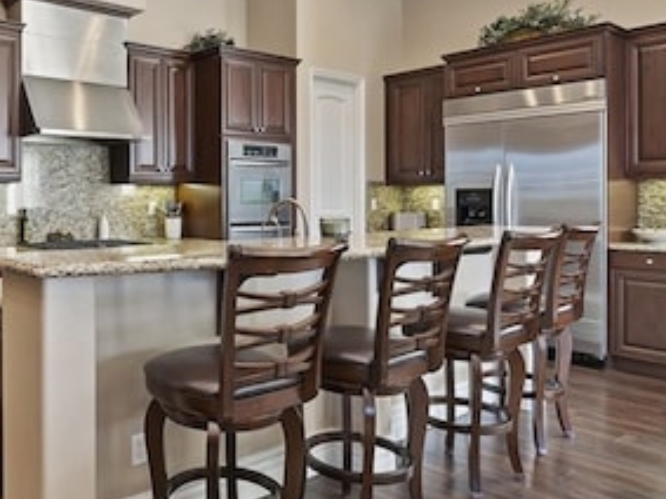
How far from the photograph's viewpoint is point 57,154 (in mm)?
4715

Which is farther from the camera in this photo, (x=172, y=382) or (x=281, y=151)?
(x=281, y=151)

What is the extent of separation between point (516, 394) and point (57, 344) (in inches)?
84.7

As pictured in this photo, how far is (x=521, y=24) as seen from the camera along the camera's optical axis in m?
5.89

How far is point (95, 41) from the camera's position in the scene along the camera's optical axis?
459 centimetres

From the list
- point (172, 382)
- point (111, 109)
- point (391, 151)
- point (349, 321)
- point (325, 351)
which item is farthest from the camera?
point (391, 151)

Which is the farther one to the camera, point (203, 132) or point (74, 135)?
point (203, 132)

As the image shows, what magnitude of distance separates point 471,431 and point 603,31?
12.0 ft

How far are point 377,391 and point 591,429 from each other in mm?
2141

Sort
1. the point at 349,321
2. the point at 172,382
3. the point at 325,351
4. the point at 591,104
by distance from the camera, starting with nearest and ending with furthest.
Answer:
the point at 172,382
the point at 325,351
the point at 349,321
the point at 591,104

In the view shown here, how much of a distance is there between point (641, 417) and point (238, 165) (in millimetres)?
3251

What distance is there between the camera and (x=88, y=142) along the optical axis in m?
4.93

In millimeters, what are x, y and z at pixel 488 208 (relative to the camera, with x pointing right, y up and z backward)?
(1230, 374, -5934)

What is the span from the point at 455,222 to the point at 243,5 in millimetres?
2989

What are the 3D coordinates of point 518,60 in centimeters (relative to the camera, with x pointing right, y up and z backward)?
(146, 161, -579)

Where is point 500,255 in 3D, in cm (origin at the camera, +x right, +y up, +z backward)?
(63, -1, -286)

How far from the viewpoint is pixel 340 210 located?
6789 mm

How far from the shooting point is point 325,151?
665 centimetres

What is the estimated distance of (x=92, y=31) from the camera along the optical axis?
4579 mm

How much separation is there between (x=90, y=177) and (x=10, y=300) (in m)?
3.30

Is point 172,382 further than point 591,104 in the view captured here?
No

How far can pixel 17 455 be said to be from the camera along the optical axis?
76.0 inches

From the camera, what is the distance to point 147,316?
90.5 inches
